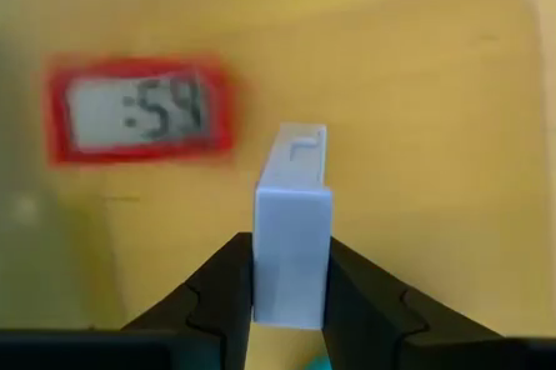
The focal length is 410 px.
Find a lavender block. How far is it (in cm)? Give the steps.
Location: (291, 245)
Endpoints: (254, 223), (332, 227)
Apparent size = √((332 − 254)² + (227 − 223)²) = 78 px
Physical size ≈ 1.6 cm
Distance from the camera = focal length × physical size ÷ apparent size = 410 × 1.6 ÷ 78 = 8.4 cm
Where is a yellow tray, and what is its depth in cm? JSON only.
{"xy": [440, 126], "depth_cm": 14.2}
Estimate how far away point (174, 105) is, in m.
0.149
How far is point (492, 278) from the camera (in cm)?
14.7
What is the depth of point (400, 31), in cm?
13.9
